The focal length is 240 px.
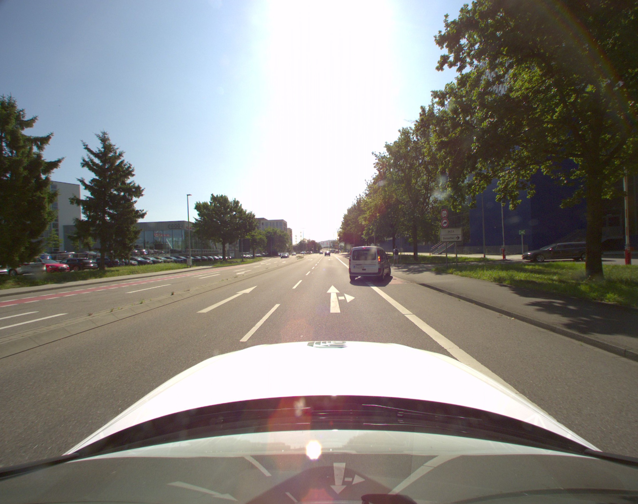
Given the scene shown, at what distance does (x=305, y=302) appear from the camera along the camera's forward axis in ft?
23.6

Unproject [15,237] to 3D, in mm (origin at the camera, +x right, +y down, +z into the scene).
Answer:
(-19525, -835, 15147)

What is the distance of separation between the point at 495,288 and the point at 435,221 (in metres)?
27.3

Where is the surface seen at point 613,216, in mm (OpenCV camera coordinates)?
(32026, -3764, 26391)

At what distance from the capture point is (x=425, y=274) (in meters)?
13.8

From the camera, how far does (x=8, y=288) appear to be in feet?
47.2

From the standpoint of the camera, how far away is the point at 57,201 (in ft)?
55.6

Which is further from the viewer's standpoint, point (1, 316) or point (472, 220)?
point (472, 220)

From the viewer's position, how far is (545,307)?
18.2ft

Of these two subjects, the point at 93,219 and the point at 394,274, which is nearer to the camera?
the point at 394,274

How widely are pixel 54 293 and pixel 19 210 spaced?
8268 millimetres

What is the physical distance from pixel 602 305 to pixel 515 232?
32.2 m

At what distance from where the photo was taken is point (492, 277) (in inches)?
410

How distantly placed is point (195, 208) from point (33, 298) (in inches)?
1635

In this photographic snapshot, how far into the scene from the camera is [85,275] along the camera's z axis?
19830 millimetres

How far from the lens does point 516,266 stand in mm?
14643

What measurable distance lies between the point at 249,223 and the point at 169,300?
4479 centimetres

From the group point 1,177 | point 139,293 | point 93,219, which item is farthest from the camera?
point 93,219

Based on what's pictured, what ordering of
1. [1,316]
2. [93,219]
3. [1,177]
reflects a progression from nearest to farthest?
[1,316] → [1,177] → [93,219]

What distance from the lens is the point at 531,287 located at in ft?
25.8

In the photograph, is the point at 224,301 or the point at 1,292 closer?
the point at 224,301

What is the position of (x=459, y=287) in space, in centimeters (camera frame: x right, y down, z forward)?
(500, 134, 877)

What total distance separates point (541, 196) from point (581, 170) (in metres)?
24.9
